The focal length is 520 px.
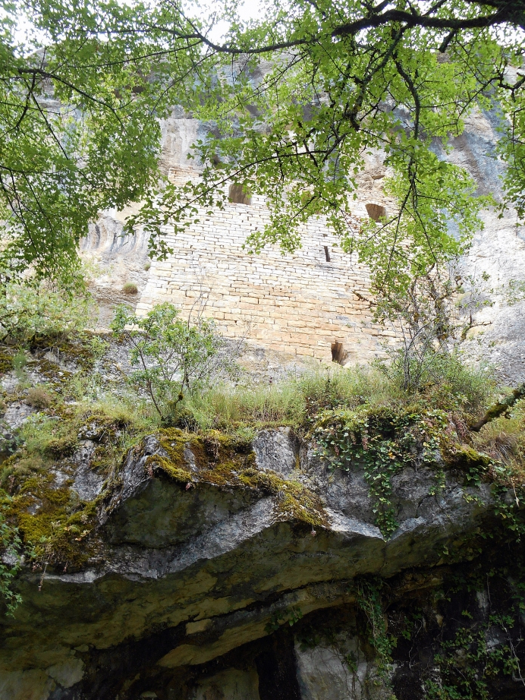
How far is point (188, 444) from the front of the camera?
14.0 feet

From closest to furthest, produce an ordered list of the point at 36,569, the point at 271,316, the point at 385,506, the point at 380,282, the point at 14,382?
the point at 36,569, the point at 385,506, the point at 14,382, the point at 380,282, the point at 271,316

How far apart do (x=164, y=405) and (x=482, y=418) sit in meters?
3.18

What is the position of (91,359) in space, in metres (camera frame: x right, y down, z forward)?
(-2.03, 0.11, 6.21)

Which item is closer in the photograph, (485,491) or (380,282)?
(485,491)

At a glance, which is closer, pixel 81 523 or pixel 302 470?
pixel 81 523

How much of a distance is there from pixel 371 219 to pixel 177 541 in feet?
16.1

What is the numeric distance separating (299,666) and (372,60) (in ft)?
17.3

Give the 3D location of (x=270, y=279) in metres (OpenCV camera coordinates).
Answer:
(0.15, -1.30, 9.59)

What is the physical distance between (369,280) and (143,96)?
6.33 metres

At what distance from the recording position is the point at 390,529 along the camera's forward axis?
4.50 metres

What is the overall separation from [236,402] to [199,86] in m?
3.14

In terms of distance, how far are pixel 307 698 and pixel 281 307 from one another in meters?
6.01

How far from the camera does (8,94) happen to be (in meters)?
5.29

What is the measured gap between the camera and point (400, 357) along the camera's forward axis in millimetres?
6496

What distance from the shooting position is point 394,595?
4.82 m

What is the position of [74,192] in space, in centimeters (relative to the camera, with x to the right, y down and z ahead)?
(-179, -150, 501)

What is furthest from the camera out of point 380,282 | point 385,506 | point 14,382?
point 380,282

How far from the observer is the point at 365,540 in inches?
176

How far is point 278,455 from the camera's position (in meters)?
4.86

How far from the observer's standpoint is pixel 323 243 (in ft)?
34.9

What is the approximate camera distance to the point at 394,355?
6.77 m

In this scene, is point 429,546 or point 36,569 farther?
point 429,546
